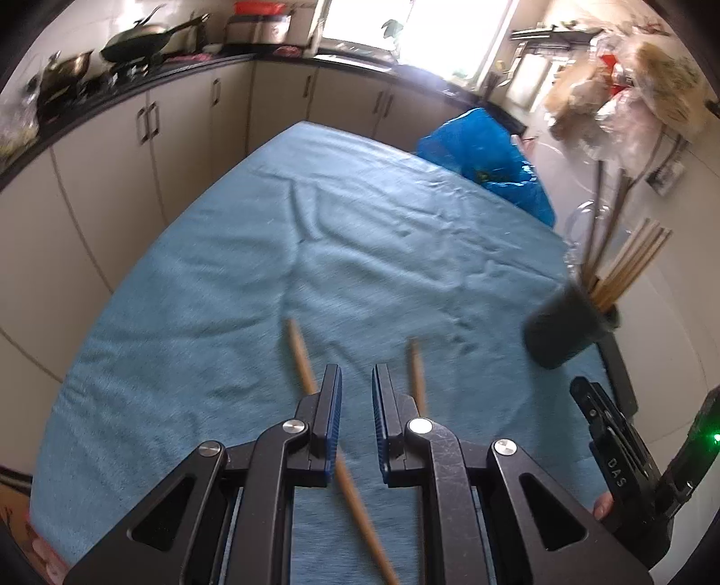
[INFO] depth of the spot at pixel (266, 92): 111 cm.
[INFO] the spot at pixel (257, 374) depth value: 18 cm.
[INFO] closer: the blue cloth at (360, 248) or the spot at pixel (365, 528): The spot at pixel (365, 528).
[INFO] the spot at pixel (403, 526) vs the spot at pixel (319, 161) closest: The spot at pixel (403, 526).
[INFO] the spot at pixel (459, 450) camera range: 6 cm.
